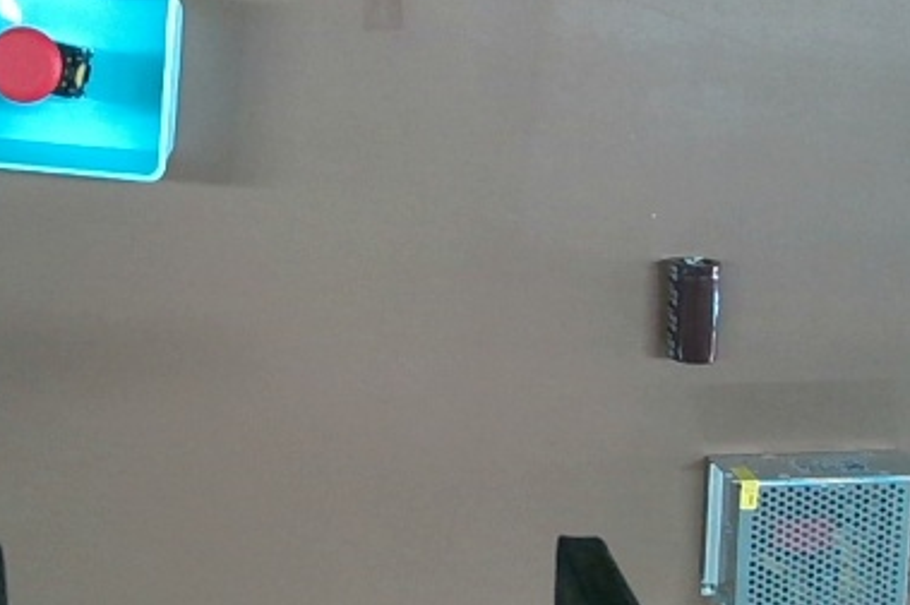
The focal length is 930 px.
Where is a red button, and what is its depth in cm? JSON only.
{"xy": [20, 56], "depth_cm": 47.3}
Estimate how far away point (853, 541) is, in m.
0.57
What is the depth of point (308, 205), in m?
0.57
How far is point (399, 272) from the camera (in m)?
0.58
